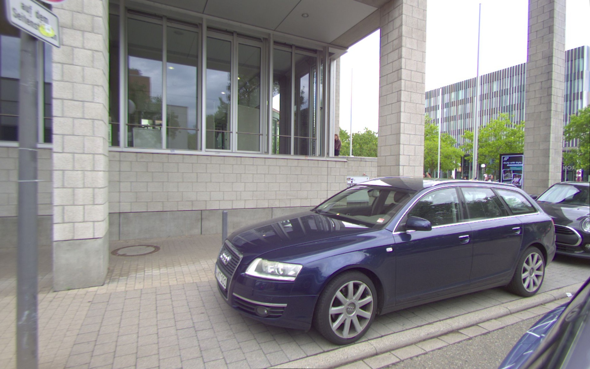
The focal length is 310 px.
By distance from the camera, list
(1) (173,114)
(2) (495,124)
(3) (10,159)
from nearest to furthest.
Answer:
(3) (10,159) → (1) (173,114) → (2) (495,124)

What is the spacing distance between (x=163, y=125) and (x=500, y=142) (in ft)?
150

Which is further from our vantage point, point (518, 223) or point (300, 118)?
point (300, 118)

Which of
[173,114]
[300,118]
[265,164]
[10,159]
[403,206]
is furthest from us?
[300,118]

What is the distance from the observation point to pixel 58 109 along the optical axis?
3.54 meters

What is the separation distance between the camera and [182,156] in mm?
6610

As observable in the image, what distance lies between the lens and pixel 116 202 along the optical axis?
20.0 feet

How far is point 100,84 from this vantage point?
147 inches

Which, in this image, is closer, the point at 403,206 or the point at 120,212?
the point at 403,206

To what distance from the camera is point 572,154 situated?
3295 centimetres

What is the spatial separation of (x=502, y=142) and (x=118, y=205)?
1847 inches

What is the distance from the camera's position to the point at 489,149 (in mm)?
41269

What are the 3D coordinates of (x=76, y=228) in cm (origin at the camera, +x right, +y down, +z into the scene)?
(-257, 54, 364)

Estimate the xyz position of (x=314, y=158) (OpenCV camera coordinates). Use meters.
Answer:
(0.62, -0.57, 8.01)

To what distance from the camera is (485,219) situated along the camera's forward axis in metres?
3.55

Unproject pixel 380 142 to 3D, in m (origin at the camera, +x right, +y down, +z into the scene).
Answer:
(1.86, -0.76, 6.36)

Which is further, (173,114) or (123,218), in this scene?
(173,114)

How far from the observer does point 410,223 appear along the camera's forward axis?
17.0 feet

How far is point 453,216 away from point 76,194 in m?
4.53

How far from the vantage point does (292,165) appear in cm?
774

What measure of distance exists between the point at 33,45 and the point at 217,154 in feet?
16.3

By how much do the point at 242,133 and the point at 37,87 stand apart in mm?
6671

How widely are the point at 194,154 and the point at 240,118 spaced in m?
2.29
